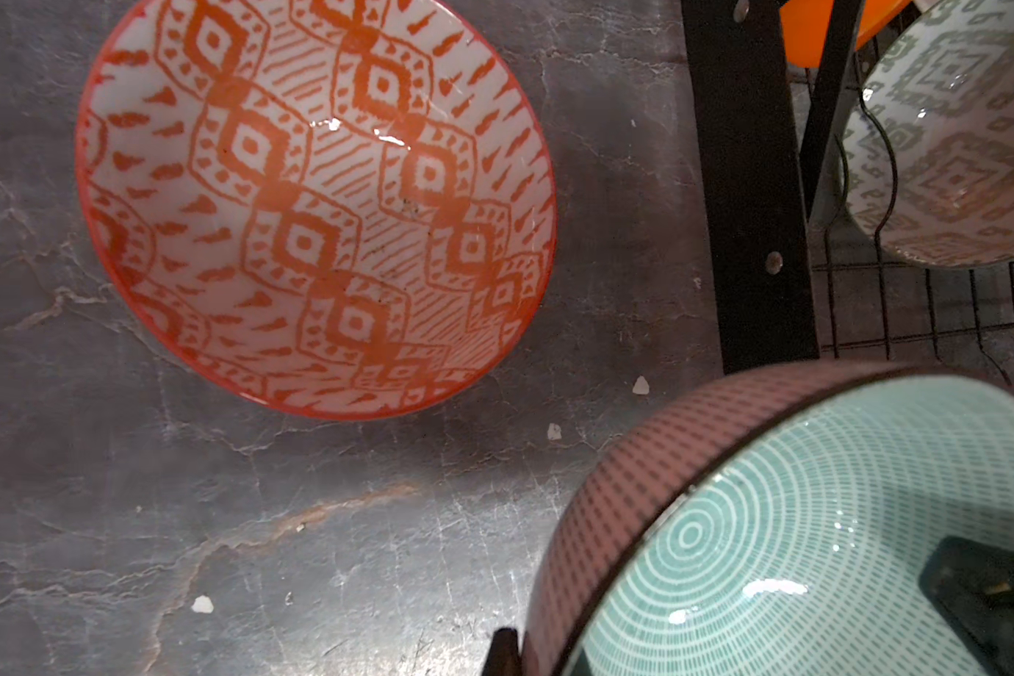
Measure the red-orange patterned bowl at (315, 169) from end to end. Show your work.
True span ≈ 11.5 cm
Opposite edges: (179, 356), (454, 13)
Apparent span = sqrt((454 - 179)^2 + (356 - 13)^2) = 440 px
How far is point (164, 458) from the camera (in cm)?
17.4
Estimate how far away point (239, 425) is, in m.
0.18
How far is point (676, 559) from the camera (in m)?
0.13
